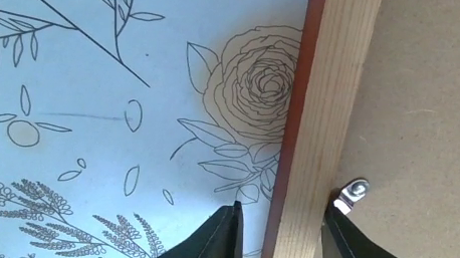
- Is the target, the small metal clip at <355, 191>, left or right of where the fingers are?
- right
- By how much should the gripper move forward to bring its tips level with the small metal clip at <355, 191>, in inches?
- 0.3 in
